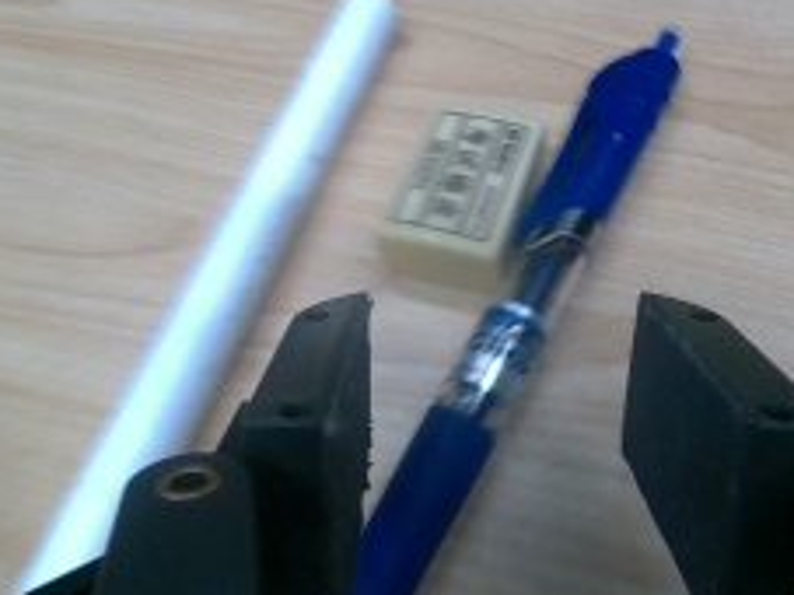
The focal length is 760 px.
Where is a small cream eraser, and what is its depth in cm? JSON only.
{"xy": [466, 197], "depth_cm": 13.4}
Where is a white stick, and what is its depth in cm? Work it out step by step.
Position in the image: (246, 236)
Edge pixels: (182, 280), (249, 317)
Span in pixels = sqrt((249 - 182)^2 + (317 - 280)^2) = 77 px
Real span ≈ 1.4 cm
Distance from the camera = focal length * real span / span in pixels = 760 * 1.4 / 77 = 13.8 cm
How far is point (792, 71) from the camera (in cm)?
15.6
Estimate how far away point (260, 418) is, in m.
0.072
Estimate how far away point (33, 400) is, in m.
0.137
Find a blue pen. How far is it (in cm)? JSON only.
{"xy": [526, 309], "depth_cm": 12.7}
